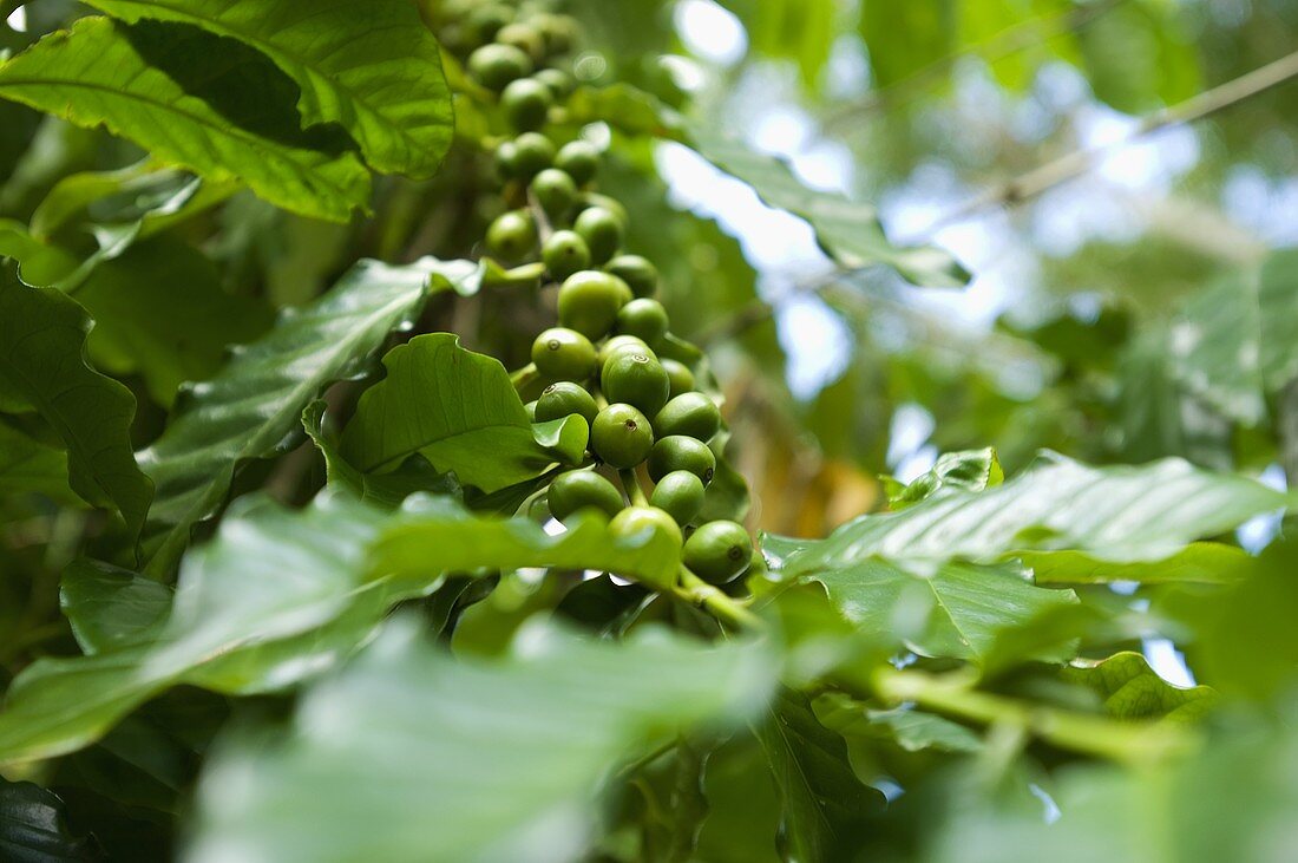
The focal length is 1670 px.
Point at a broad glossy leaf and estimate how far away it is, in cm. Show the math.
Location: (1053, 515)
Opposite edges: (780, 547), (1286, 496)
Apparent size = √((1286 − 780)² + (547 − 496)²) = 509 px
Physical size ≈ 9.1 cm
Depth = focal length × physical size / apparent size = 1670 × 9.1 / 509 = 29.9 cm
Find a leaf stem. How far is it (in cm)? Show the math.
Location: (1035, 717)
Opposite edges: (873, 680), (1191, 747)
Apparent size = √((1191 − 873)² + (747 − 680)²) = 325 px
Physical size ≈ 5.0 cm
Depth = focal length × physical size / apparent size = 1670 × 5.0 / 325 = 25.7 cm
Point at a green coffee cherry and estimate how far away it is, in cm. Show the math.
Location: (646, 524)
Opposite edges: (624, 509), (675, 579)
Apparent size = √((675 − 624)² + (579 − 509)²) = 87 px
Physical size ≈ 1.7 cm
Depth = focal length × physical size / apparent size = 1670 × 1.7 / 87 = 32.6 cm
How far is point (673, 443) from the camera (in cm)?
36.3
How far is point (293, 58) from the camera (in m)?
0.41
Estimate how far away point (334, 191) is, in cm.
42.2
